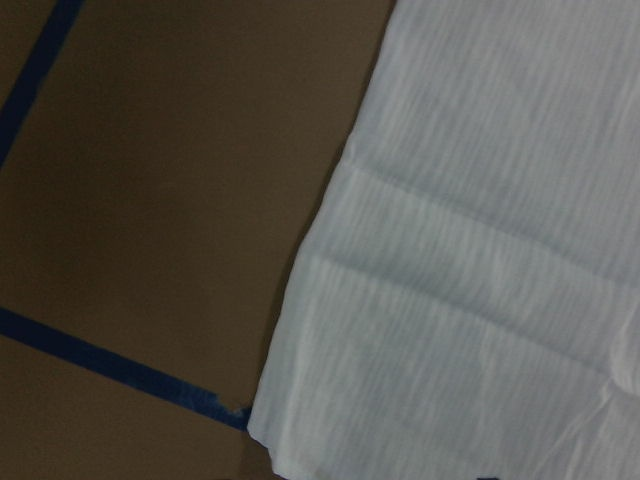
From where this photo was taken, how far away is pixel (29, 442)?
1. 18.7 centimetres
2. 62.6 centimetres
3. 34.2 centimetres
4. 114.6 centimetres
1
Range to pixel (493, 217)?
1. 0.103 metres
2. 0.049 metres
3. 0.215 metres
3
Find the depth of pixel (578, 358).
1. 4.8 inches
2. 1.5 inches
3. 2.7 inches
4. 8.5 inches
4
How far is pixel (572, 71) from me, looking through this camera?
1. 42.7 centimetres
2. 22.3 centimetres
2
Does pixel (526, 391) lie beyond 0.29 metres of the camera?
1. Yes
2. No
2
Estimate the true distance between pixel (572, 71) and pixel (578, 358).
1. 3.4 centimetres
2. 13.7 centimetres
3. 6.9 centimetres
2
